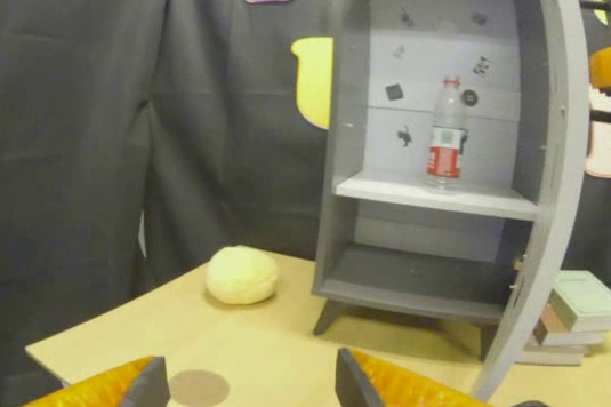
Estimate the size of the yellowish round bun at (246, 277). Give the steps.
True size ≈ 15.9 cm
Edges: (207, 269), (275, 283)
Apparent size = sqrt((275 - 207)^2 + (283 - 269)^2) = 69 px
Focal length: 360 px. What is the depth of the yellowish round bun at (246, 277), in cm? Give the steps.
Depth = focal length * true size / apparent size = 360 * 15.9 / 69 = 83.0 cm
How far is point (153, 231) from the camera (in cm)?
127.9
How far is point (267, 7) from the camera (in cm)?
107.0
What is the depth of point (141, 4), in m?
1.12
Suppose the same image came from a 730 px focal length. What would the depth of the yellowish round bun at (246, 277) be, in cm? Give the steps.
Depth = focal length * true size / apparent size = 730 * 15.9 / 69 = 168.2 cm
